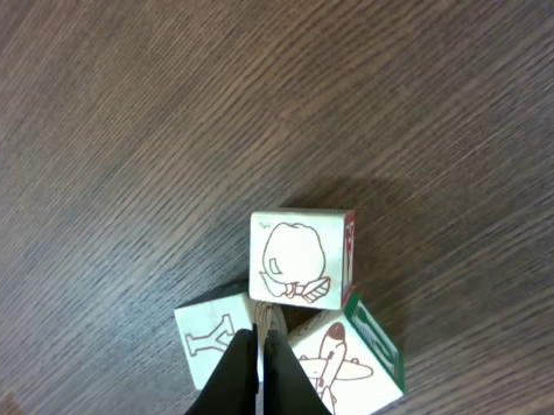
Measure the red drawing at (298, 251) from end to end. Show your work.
Actual size ≈ 2.4 cm
Edges: (292, 297), (303, 224)
Apparent size = sqrt((303 - 292)^2 + (297 - 224)^2) = 74 px
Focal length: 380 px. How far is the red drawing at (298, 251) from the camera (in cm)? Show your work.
Distance from the camera = focal length * actual size / apparent size = 380 * 2.4 / 74 = 12.3 cm
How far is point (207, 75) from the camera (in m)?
0.160
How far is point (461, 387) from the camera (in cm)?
13.1
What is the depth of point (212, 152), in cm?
16.0
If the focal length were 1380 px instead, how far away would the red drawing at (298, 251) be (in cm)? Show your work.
Distance from the camera = focal length * actual size / apparent size = 1380 * 2.4 / 74 = 44.8 cm
